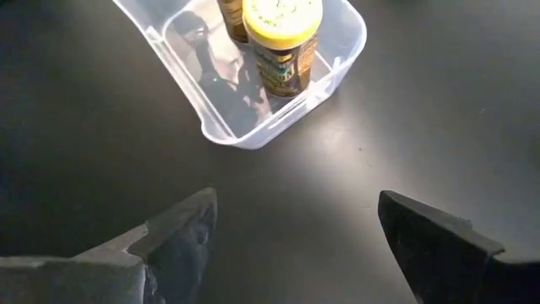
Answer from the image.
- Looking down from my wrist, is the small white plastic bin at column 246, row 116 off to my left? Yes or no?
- yes
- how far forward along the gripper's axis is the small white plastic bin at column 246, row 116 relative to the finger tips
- 17.5 centimeters
